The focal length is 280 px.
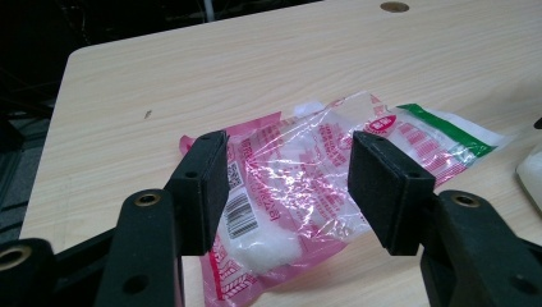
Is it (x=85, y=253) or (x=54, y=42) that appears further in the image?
(x=54, y=42)

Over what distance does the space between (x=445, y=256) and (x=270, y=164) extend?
0.157 metres

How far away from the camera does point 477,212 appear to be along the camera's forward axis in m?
0.064

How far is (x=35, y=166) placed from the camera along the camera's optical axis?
110.7 cm

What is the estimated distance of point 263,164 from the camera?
0.708ft

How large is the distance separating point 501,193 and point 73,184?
1.259 ft

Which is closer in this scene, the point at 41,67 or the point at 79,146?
the point at 79,146

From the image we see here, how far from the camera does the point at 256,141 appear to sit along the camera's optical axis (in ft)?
0.756

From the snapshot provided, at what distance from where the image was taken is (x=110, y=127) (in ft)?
1.024

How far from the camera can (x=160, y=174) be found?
26.4 centimetres

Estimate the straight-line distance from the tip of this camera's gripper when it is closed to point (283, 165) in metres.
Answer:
0.103

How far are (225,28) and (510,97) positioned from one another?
0.408m

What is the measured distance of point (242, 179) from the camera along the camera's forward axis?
0.699ft

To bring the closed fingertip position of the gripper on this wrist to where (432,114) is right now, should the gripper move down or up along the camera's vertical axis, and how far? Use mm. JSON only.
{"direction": "up", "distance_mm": 34}

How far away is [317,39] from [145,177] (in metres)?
0.323

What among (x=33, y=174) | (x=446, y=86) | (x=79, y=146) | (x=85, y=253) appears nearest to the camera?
(x=85, y=253)

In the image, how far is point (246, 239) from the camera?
0.193m

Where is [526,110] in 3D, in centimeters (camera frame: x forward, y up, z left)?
(30.1, 4.7, -27.9)

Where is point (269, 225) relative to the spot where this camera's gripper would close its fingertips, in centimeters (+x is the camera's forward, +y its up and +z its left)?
(8.4, -4.9, 1.1)

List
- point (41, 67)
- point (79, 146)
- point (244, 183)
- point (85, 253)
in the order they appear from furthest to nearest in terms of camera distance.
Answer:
point (41, 67) → point (79, 146) → point (244, 183) → point (85, 253)

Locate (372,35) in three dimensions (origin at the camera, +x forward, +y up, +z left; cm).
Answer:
(42.9, 18.4, -15.8)

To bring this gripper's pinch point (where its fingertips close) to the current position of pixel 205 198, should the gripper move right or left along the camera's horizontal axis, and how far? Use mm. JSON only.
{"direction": "left", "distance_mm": 29}

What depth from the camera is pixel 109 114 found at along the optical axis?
327mm

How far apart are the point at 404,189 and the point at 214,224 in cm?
5.6

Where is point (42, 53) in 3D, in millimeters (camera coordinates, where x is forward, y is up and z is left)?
(1154, 422, 956)

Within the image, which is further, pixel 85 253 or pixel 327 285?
pixel 327 285

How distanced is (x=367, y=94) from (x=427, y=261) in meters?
0.195
